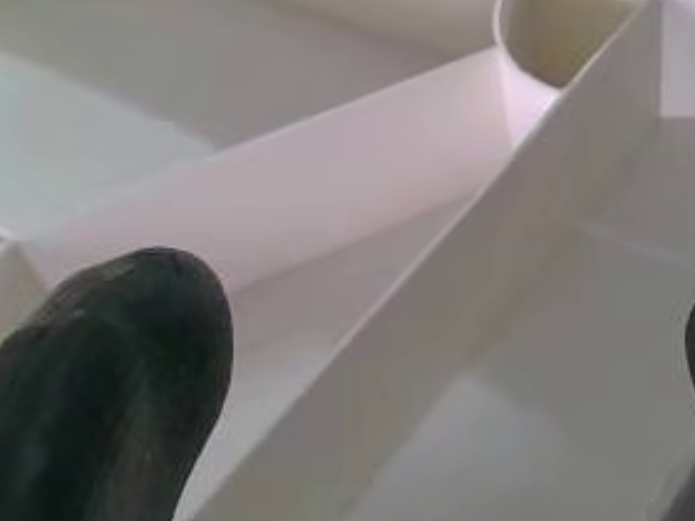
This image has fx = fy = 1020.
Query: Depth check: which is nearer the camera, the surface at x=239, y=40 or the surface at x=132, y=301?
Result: surface at x=132, y=301
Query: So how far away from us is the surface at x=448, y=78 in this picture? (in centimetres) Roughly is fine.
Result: 19
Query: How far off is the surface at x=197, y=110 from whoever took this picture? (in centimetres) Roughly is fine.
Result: 23
